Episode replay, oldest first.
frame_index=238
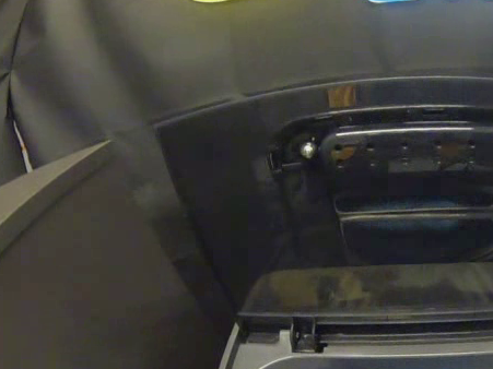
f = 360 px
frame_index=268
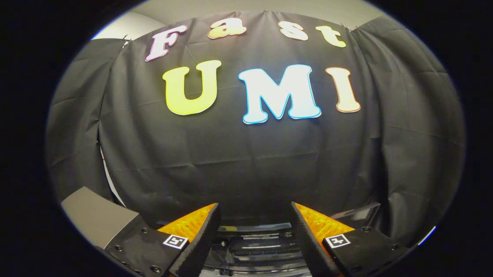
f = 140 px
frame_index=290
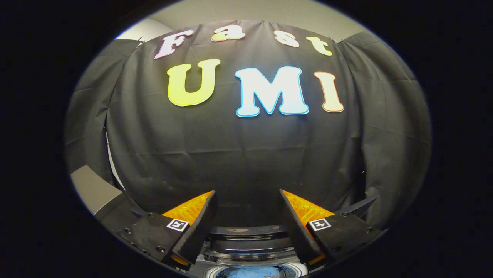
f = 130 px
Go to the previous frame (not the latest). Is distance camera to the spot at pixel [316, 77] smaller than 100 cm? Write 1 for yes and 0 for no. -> 1
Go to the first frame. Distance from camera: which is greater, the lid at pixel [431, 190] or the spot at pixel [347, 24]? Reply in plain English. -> The spot at pixel [347, 24] is further away.
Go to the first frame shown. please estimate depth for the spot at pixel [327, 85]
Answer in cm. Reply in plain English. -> 20.4 cm or so.
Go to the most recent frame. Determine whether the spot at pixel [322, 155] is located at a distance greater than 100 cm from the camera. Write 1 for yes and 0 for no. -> 0
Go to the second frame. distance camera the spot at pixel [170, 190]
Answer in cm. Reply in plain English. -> I'd estimate 67.1 cm.
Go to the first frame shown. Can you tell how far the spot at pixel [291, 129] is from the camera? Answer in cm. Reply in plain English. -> The camera is 22.4 cm from the spot at pixel [291, 129].
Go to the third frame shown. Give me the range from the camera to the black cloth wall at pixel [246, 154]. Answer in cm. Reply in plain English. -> About 62.0 cm from the camera.
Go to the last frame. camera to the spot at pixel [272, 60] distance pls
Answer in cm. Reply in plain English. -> About 54.2 cm.
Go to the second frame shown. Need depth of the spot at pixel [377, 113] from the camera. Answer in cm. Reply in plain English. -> It's roughly 56.0 cm from the lens.
